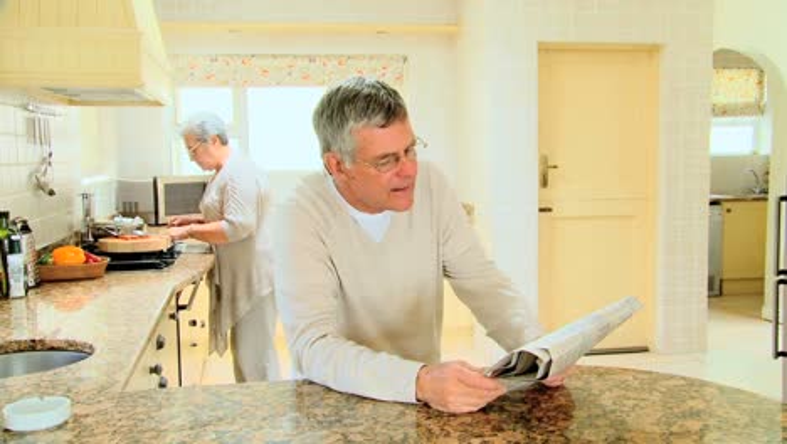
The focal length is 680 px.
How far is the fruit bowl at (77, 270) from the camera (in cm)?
247.3
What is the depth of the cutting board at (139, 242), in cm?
280.1
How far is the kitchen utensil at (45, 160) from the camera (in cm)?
286.5
